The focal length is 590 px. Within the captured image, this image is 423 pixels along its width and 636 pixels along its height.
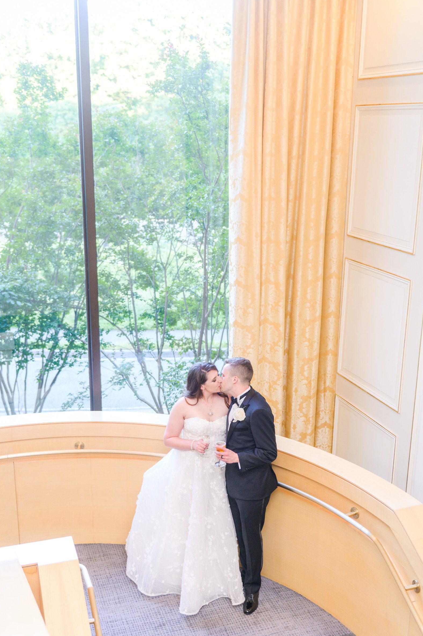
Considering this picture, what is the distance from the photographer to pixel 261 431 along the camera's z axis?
3.43 m

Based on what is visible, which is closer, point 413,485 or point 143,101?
point 413,485

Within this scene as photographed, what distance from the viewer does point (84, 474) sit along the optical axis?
164 inches

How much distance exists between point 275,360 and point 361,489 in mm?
1568

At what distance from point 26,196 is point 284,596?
3.29 metres

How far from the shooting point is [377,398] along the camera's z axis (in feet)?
13.6

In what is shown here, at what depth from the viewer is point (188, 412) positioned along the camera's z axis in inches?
145

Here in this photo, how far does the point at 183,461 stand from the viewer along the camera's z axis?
3.68m

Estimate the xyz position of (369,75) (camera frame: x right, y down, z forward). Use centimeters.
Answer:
(111, -171, 416)

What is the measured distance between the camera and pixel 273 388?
183 inches

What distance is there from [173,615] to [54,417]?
60.7 inches

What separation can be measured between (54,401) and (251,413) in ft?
6.55

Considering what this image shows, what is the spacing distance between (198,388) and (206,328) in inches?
52.3

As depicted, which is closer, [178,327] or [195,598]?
[195,598]

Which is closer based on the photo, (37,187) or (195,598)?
(195,598)

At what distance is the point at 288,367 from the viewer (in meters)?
4.80

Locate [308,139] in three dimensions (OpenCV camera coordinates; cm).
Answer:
(72, -133, 438)

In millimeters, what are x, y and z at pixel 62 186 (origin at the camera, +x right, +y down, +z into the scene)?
(-1109, -979, 4394)

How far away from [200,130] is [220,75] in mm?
434

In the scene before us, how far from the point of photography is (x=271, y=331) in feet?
15.1

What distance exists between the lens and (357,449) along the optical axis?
176 inches
